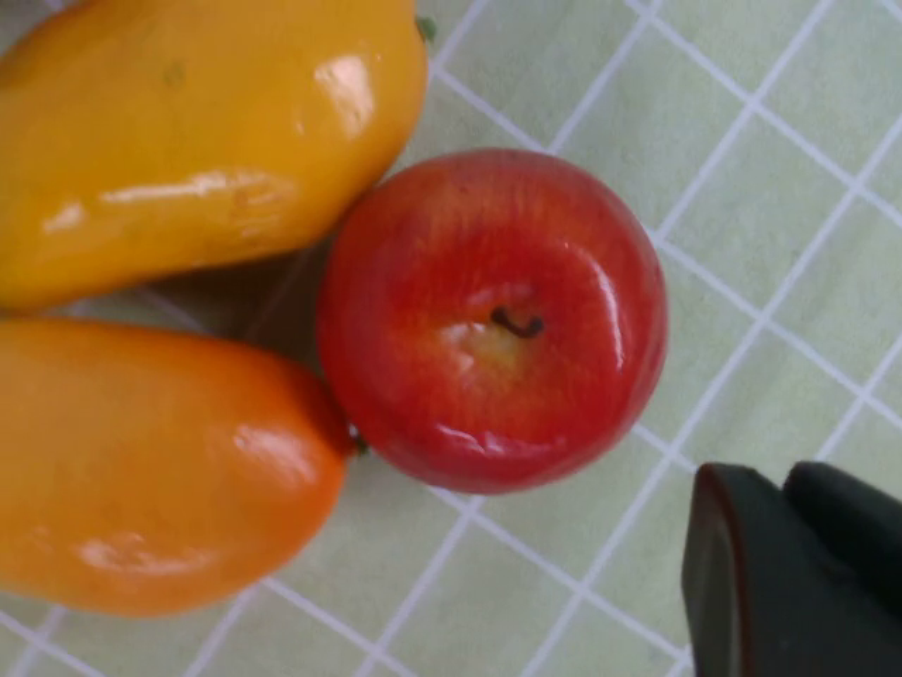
the red apple real width ... 3 inches
depth reading for the red apple ... 7 inches
